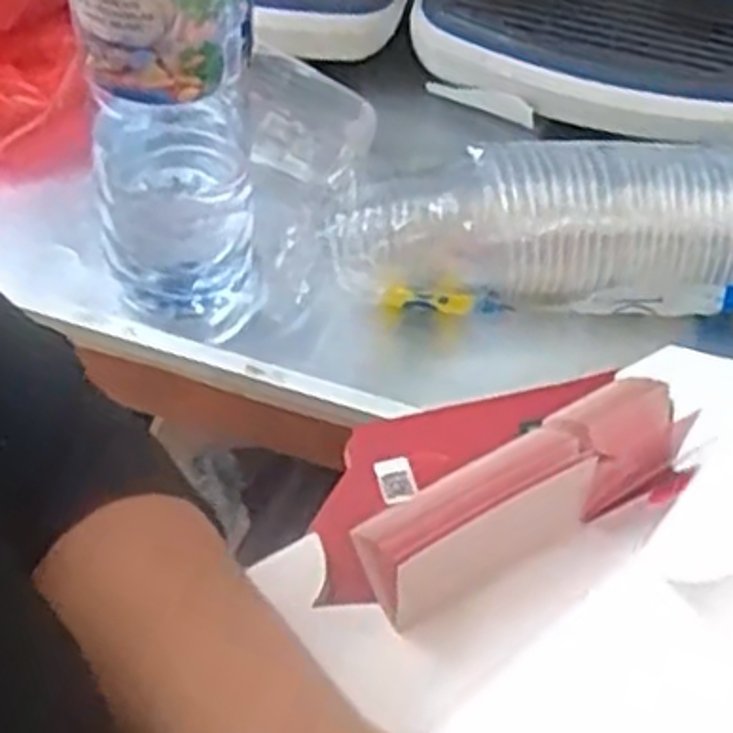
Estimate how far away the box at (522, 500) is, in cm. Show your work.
Opposite edges: (323, 583), (668, 388)
Real size ≈ 19.7 cm
Apparent size = √((668 - 323)² + (583 - 388)²) = 396 px
Focal length ≈ 1110 px
Depth = focal length · real size / apparent size = 1110 · 19.7 / 396 = 55.2 cm
